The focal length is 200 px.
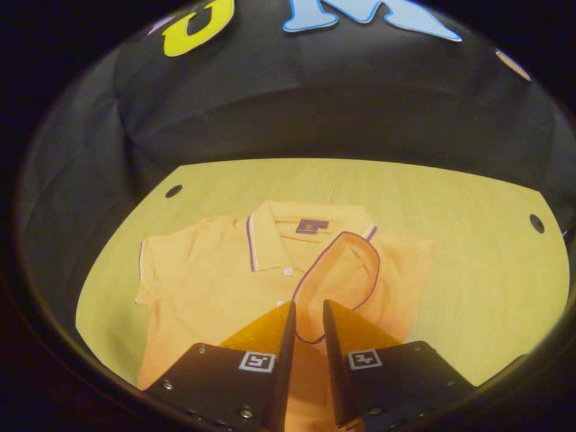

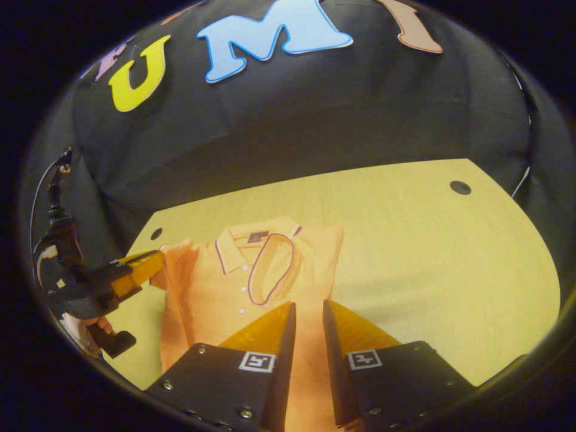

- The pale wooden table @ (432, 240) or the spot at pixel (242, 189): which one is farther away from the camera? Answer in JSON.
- {"estimate": "spot at pixel (242, 189)"}
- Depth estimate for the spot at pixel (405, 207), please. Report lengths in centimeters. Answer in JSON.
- {"estimate_cm": 34.6}
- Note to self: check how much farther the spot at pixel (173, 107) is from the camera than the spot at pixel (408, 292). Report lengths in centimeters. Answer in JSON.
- {"estimate_cm": 19.3}
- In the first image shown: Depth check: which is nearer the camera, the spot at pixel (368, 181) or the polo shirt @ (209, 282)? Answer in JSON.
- {"estimate": "polo shirt @ (209, 282)"}
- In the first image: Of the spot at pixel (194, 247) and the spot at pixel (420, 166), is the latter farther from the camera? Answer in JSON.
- {"estimate": true}
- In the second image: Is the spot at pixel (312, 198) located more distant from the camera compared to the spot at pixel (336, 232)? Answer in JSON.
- {"estimate": true}
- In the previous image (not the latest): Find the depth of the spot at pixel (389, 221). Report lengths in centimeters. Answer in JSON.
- {"estimate_cm": 25.8}
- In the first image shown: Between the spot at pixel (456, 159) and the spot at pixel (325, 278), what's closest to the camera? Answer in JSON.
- {"estimate": "spot at pixel (325, 278)"}
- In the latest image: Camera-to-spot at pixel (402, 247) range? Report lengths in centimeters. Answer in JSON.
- {"estimate_cm": 27.2}
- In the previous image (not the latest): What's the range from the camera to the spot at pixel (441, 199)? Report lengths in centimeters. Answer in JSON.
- {"estimate_cm": 27.3}
